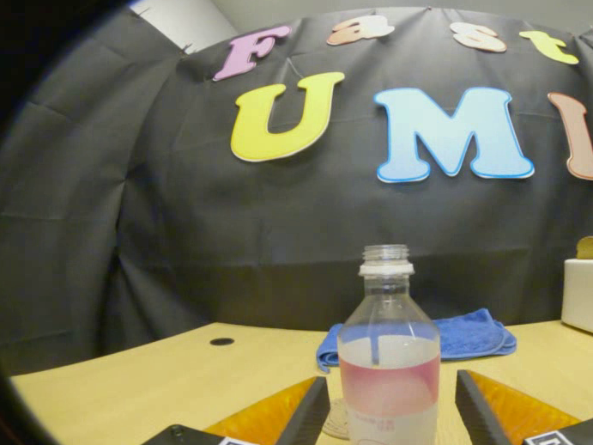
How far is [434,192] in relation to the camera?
1.804 feet

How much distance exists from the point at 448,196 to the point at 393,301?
505 millimetres

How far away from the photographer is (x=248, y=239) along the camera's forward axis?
0.716 m

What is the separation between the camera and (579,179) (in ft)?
1.325

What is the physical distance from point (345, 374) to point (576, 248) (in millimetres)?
665

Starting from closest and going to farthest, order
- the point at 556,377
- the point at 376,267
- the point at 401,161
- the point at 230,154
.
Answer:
the point at 376,267 < the point at 556,377 < the point at 401,161 < the point at 230,154

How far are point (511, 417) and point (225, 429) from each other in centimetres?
12.4

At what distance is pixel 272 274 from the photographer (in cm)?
67.8

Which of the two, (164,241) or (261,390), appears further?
(164,241)

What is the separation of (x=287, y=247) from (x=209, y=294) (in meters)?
0.298

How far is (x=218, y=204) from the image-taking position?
771 millimetres

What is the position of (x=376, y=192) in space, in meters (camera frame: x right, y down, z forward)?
(0.178, -0.079, 0.604)

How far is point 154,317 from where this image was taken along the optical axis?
80.5cm

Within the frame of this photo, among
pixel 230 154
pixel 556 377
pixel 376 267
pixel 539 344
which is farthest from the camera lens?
pixel 230 154

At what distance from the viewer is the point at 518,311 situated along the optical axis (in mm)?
432

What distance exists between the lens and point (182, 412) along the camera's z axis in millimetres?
254

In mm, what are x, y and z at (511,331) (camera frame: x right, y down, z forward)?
(443, 259, 403)

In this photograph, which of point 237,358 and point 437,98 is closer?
point 237,358

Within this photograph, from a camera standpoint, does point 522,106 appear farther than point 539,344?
Yes

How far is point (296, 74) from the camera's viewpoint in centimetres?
79.6

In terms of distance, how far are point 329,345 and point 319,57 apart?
3.128 ft

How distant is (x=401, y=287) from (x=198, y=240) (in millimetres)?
734

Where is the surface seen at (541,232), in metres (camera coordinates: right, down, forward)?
(0.539, 0.005, 0.434)
